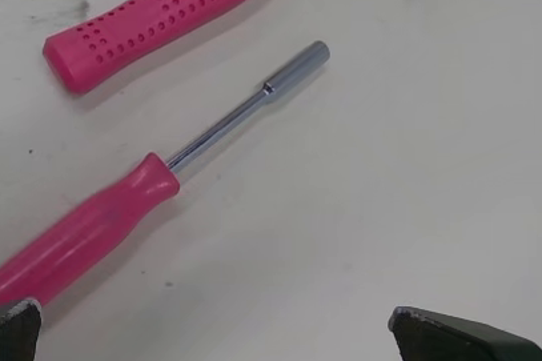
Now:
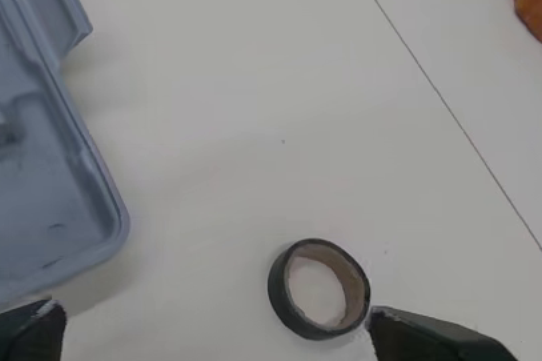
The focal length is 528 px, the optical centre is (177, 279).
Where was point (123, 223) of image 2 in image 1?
out of view
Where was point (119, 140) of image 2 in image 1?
out of view
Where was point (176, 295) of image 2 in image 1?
out of view
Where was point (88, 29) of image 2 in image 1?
out of view
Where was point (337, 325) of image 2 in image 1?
out of view
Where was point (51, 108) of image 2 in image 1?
out of view
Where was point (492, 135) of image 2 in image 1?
out of view
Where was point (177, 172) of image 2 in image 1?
out of view
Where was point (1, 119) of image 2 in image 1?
out of view
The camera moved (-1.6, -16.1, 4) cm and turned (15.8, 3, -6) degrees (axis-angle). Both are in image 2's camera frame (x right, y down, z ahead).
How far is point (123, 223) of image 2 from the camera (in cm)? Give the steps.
Same point in image 1: out of view, so can't triangulate
Depth by eye ≈ 19.5 cm
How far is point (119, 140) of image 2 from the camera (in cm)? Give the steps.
Same point in image 1: out of view, so can't triangulate
Depth by eye ≈ 22.6 cm
